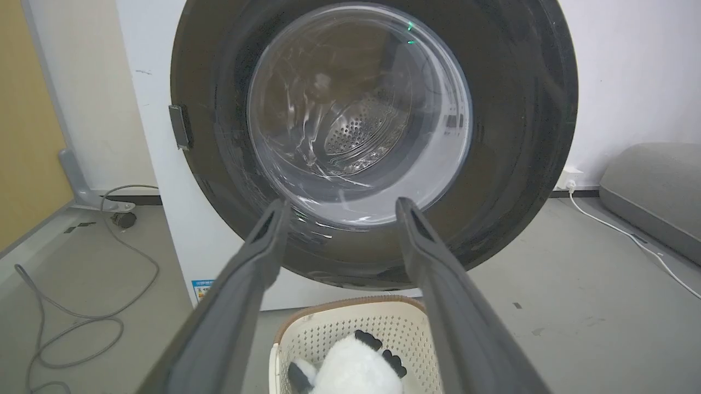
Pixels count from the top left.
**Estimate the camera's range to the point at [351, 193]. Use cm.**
Close to 51.7 cm.

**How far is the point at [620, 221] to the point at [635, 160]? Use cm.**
About 27.9 cm apart.

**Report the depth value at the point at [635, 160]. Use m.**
About 1.086 m from the camera.

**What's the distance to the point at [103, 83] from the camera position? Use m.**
Its depth is about 0.791 m.

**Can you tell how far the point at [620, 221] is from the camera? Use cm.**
Around 113.6 cm.

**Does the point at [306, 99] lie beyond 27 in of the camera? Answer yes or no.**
no

